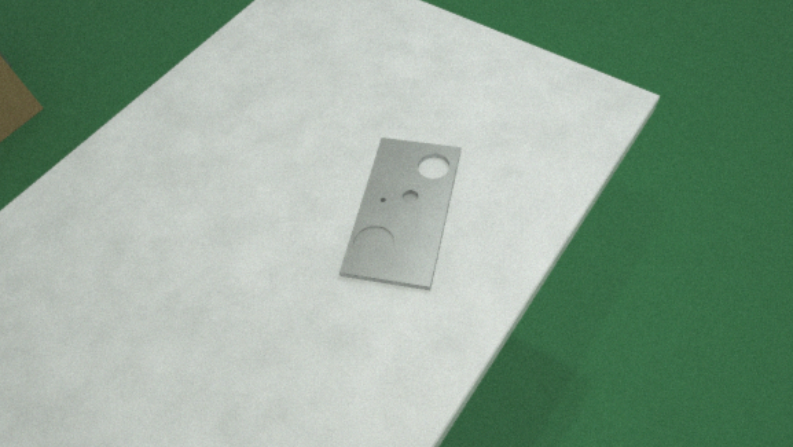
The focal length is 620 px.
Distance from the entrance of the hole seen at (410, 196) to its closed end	6 millimeters
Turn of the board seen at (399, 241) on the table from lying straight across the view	77 degrees
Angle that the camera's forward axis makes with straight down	33 degrees
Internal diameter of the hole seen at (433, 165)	40 millimeters
